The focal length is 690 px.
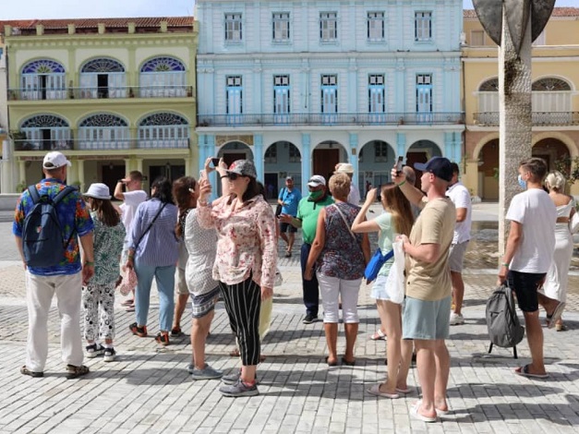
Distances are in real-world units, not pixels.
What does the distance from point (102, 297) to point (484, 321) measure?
3.99 meters

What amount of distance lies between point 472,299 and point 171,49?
3199 cm

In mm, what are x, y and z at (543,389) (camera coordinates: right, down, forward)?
(1851, 1256, 5069)

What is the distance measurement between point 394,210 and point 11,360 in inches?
139

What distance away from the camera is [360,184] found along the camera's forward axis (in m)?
40.0

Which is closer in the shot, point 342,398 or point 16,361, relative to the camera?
point 342,398

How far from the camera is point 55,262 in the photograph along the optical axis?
526 cm

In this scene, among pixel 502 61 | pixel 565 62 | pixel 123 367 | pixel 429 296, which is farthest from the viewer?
pixel 565 62

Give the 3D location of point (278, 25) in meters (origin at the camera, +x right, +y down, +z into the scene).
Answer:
(-0.61, -10.45, 37.65)

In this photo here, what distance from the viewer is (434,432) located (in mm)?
4228

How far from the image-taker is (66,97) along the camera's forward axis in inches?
1483

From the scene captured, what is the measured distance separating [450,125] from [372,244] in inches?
906

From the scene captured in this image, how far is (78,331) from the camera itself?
18.1 feet

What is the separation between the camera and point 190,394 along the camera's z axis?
5.01 m

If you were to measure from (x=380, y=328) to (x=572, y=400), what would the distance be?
2.33 m

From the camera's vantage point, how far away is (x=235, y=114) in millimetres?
37797

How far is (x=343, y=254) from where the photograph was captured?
5740 mm

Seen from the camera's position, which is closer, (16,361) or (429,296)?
(429,296)

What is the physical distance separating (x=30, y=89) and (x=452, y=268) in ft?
117

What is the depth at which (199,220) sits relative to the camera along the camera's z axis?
4.94 meters

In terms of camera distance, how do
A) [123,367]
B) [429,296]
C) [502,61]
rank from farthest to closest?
1. [502,61]
2. [123,367]
3. [429,296]

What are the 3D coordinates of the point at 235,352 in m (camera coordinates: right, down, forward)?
(-0.48, 1.20, 6.11)

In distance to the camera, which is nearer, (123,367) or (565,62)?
(123,367)
